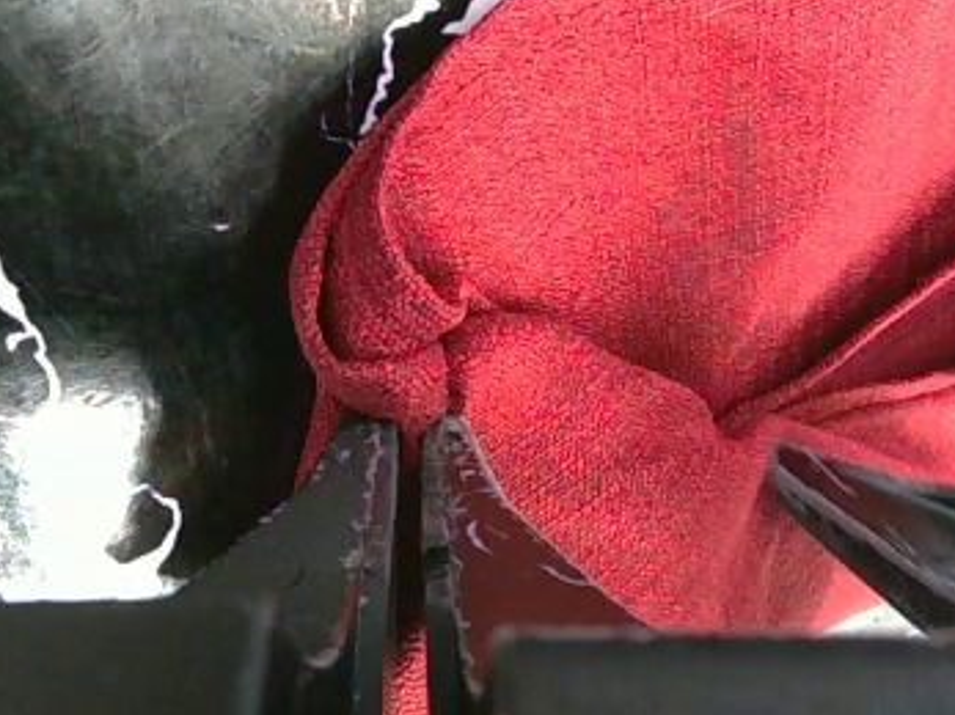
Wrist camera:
Q1. How much left-right adjustment before the fingers are lined up with the red cloth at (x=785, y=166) in centimetres?
A1. Right: 5.8 centimeters.

Q2. Estimate depth: the red cloth. Answer in centimetres.
A2. 17.0 centimeters.

